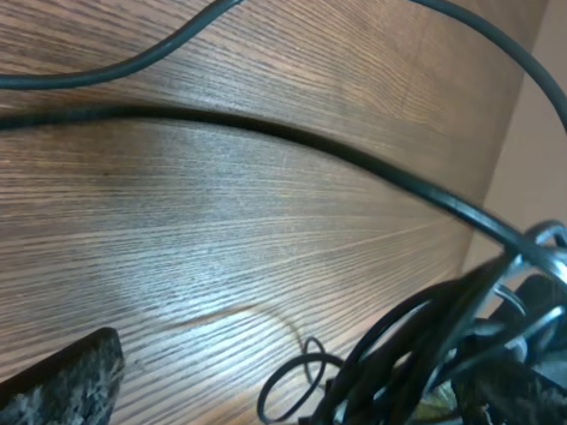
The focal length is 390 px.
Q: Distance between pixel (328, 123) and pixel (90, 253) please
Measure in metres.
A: about 0.172 m
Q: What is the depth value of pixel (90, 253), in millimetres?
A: about 168 mm
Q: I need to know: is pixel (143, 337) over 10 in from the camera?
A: no
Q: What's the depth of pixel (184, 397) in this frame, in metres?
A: about 0.243 m
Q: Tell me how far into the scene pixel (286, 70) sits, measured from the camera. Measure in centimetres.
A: about 22.3 cm
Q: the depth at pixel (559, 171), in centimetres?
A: about 66.1 cm
